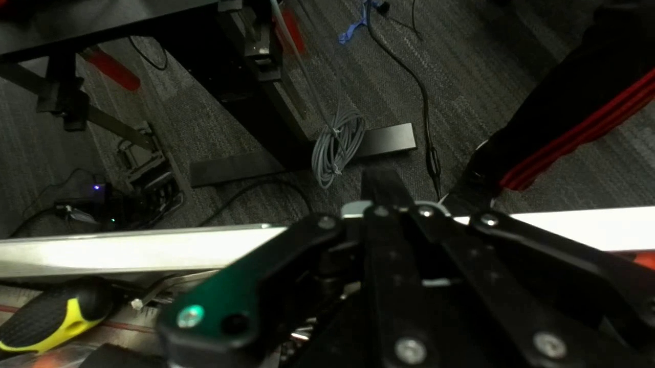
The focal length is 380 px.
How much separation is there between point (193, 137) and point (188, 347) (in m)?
1.232

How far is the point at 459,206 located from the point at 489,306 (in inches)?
37.02

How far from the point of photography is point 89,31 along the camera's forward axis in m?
0.328

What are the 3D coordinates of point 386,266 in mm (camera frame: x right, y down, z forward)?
(13, 19, 88)

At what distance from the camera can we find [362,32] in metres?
1.214

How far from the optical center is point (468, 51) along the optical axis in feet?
3.706

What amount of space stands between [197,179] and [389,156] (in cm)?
58.9

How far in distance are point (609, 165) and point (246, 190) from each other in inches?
39.70

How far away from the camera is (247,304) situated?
7.9cm

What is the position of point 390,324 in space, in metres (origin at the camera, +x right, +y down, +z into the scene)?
(0.011, 0.026, 0.070)

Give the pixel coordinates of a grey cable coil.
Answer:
[337, 145]

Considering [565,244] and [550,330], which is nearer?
[550,330]

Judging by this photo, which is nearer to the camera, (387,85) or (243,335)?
(243,335)

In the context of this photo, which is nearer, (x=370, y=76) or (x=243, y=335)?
(x=243, y=335)

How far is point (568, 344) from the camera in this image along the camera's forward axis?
66mm

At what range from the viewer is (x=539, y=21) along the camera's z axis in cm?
111.2

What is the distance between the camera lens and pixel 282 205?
110.3 cm

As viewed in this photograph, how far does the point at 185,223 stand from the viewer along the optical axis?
3.773ft
